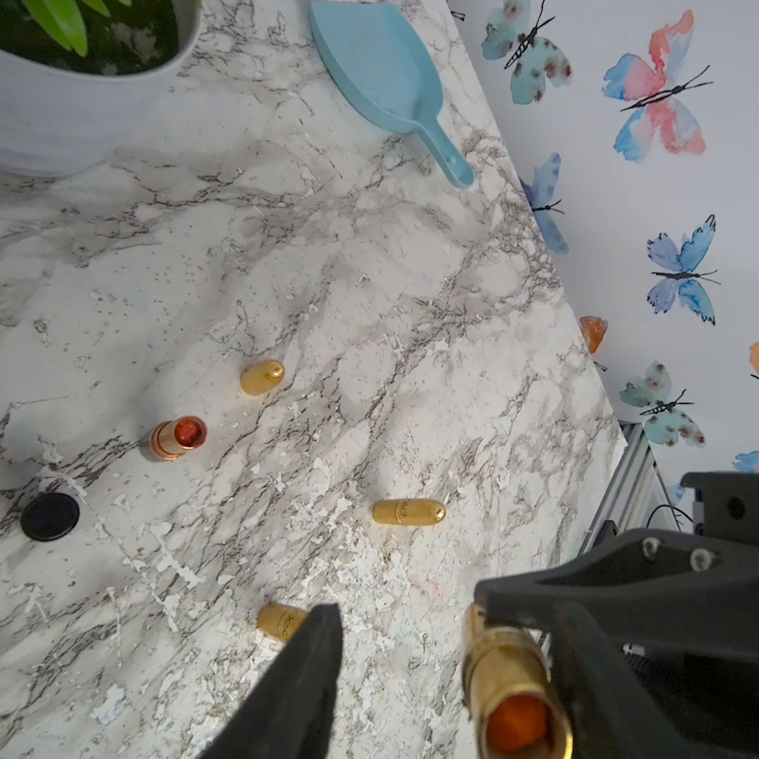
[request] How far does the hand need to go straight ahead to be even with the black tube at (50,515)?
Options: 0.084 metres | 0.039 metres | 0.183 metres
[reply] 0.084 metres
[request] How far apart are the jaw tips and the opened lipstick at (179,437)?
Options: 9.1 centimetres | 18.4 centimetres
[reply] 18.4 centimetres
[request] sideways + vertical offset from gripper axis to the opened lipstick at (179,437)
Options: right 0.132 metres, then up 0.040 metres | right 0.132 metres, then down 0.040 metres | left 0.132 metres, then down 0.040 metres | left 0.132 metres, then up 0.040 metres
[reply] left 0.132 metres, then down 0.040 metres
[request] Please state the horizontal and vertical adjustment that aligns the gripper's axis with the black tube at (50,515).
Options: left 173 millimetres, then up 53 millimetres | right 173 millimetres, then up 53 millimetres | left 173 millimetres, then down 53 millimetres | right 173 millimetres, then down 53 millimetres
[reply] left 173 millimetres, then down 53 millimetres
